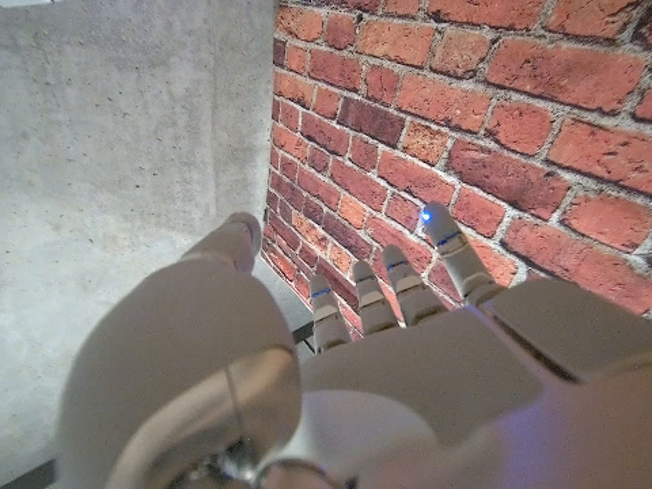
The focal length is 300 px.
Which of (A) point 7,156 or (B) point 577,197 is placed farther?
(A) point 7,156

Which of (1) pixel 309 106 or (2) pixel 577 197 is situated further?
(1) pixel 309 106

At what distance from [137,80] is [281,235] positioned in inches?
22.43

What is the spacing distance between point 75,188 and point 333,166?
0.672 meters

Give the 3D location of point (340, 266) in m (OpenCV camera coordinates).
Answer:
(0.041, 0.060, 0.865)

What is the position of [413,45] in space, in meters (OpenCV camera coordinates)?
(0.164, -0.342, 0.576)

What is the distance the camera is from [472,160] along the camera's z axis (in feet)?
1.749

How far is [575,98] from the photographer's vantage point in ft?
1.365

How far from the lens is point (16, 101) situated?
2.140 ft

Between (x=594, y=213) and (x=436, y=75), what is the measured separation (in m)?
0.324

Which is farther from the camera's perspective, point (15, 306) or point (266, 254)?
point (266, 254)

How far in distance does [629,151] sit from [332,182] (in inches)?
22.51

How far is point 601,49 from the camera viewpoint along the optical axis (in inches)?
15.36

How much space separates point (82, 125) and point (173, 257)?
446 mm

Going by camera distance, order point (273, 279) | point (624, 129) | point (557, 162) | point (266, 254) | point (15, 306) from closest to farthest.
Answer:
1. point (624, 129)
2. point (557, 162)
3. point (15, 306)
4. point (266, 254)
5. point (273, 279)

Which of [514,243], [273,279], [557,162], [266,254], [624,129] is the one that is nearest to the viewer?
[624,129]

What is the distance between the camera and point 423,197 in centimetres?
61.9

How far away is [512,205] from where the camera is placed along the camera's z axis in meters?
0.495

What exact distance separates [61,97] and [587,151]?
1.012m

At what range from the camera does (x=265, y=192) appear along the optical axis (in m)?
1.130

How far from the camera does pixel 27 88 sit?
0.654 m

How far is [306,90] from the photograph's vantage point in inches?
32.65

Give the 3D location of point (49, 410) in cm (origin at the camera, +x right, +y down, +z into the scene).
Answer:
(-95.4, 52.9, 102.7)
